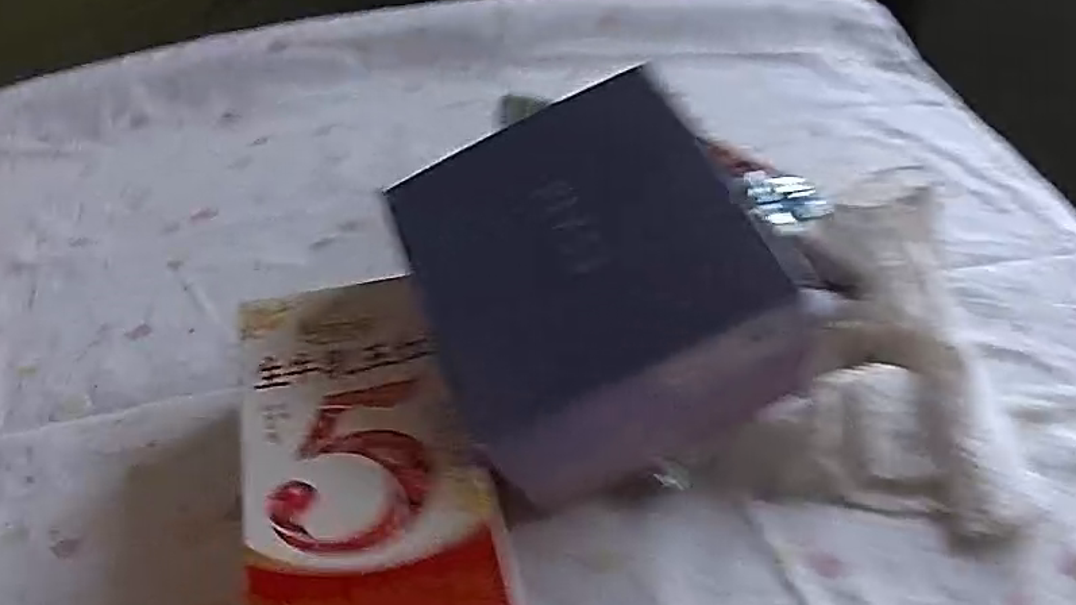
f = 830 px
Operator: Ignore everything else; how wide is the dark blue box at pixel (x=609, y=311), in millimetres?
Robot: That'd be about 74 mm.
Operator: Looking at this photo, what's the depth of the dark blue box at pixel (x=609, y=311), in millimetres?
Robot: I'd estimate 168 mm.
